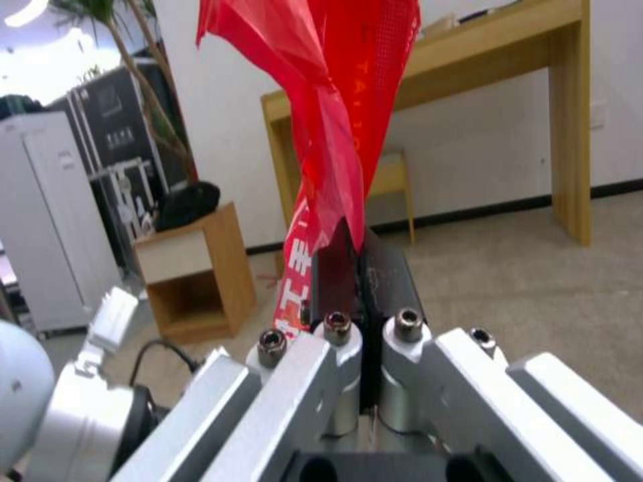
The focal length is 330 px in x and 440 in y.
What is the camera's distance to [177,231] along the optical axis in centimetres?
142.2

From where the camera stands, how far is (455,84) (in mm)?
1668

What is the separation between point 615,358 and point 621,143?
1.132m

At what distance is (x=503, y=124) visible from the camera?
174.1 centimetres

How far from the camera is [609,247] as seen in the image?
1.294 m

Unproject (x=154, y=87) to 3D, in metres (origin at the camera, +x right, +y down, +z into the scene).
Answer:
(-1.435, -0.975, 2.773)

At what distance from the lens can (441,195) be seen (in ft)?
6.301

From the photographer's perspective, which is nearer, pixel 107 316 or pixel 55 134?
pixel 107 316

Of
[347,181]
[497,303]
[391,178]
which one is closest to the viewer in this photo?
[347,181]

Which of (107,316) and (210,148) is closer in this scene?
(107,316)

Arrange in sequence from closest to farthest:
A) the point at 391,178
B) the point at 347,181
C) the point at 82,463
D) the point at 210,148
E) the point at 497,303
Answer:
1. the point at 347,181
2. the point at 82,463
3. the point at 497,303
4. the point at 391,178
5. the point at 210,148

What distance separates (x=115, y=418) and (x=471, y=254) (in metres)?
1.557

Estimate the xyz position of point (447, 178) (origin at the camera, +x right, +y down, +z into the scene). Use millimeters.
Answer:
(727, -267, 1893)

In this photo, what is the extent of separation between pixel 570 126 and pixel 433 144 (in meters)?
0.663

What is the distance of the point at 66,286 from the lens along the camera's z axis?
6.431 ft

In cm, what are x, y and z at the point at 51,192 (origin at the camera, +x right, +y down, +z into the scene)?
(-156.2, -20.2, 187.1)

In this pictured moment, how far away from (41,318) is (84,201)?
61.7 centimetres

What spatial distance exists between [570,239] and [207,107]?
218.1 cm

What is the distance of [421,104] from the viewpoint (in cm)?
180.7

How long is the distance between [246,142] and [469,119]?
140.1 centimetres

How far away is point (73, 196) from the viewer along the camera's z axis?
1.980 meters

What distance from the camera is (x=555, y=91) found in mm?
1466
